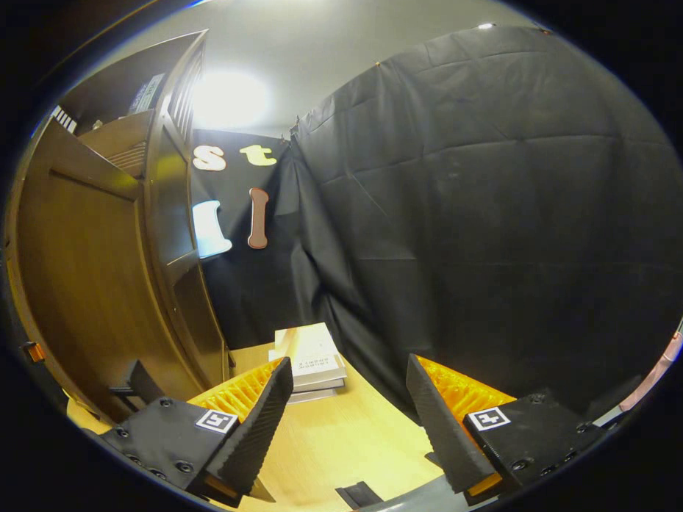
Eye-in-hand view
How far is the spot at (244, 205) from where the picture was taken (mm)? 954 mm, roughly.
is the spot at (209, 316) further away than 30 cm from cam Yes.
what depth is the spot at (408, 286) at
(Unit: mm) That's 753 mm.
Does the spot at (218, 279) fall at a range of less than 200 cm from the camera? Yes.
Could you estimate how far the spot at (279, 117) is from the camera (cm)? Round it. 133 cm, roughly.
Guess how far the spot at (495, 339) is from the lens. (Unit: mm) It's roughly 525 mm from the lens.
